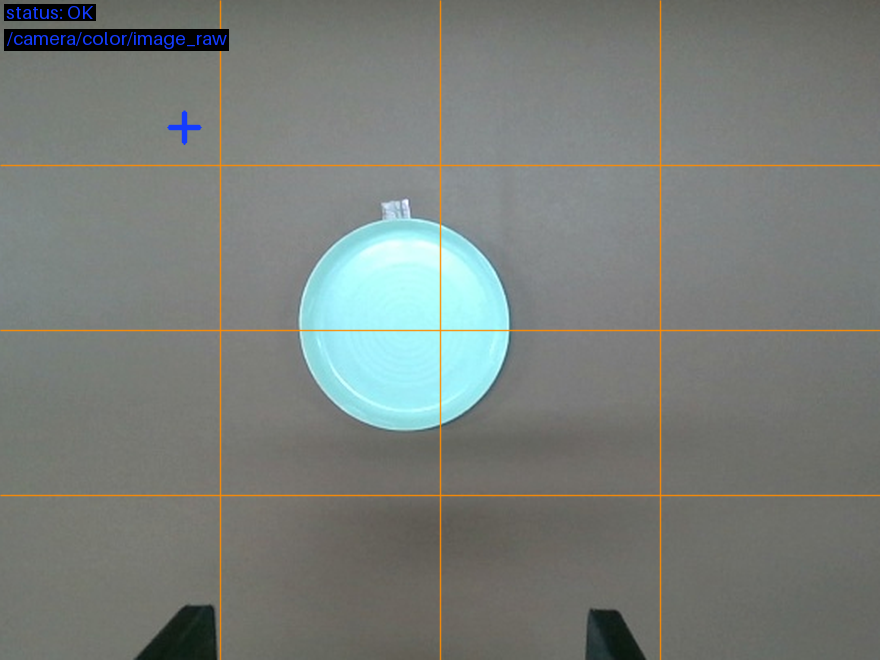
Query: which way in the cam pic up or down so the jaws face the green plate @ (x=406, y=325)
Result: up
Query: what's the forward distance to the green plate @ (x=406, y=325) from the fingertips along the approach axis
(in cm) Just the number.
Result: 41
